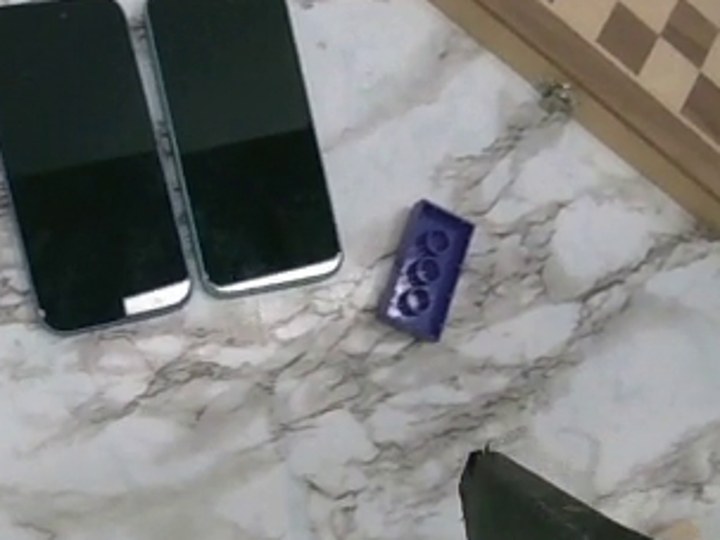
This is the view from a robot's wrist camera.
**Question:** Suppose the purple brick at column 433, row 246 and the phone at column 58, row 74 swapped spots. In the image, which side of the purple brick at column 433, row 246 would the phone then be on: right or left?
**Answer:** Right.

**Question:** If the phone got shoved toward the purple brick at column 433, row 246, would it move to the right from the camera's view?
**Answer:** Yes.

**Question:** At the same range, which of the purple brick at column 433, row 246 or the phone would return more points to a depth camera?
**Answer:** The phone.

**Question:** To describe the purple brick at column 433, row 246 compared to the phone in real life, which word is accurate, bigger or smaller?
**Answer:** Smaller.

